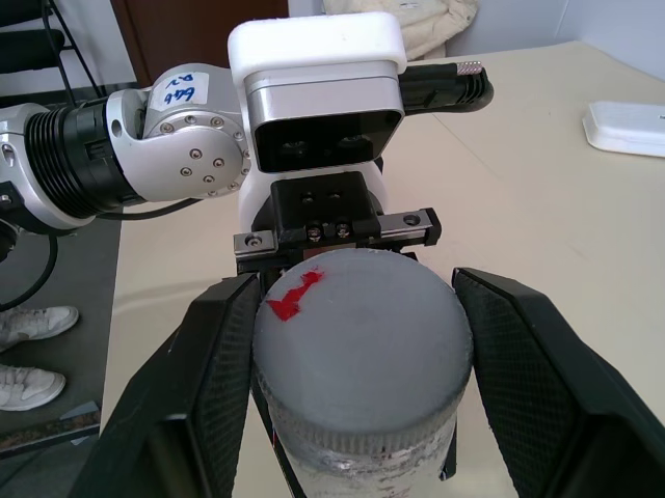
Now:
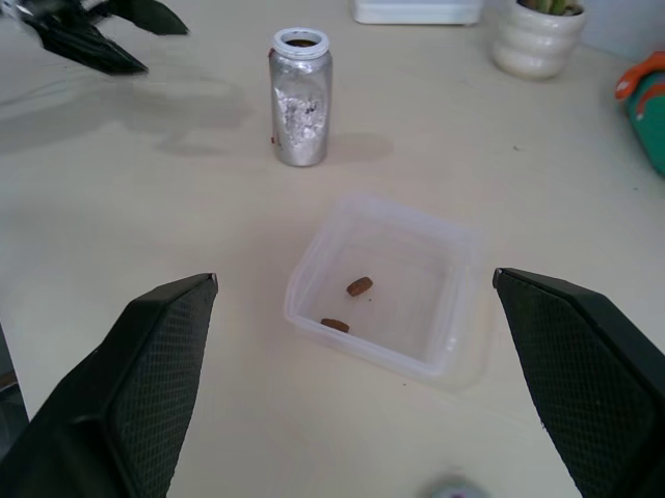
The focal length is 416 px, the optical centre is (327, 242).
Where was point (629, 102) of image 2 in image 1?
out of view
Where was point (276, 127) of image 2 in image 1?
hidden
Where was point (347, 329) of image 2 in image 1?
out of view
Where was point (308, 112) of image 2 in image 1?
hidden
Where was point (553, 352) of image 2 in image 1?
on the gripper
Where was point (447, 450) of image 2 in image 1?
out of view
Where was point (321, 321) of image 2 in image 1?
out of view
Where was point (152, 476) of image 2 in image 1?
on the gripper
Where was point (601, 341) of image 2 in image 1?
on the gripper
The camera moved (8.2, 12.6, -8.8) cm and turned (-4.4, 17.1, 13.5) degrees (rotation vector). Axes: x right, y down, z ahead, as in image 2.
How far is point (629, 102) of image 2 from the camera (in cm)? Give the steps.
Match in image 1: out of view, so can't triangulate
Depth ~ 47.3 cm
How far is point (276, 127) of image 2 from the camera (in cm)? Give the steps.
Match in image 1: hidden, so can't triangulate
Depth ~ 37.3 cm
